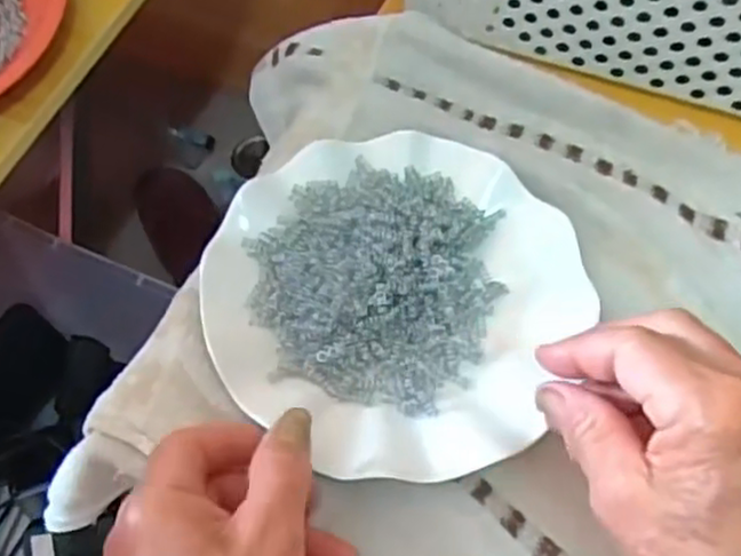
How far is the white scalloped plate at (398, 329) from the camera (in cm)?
38.6
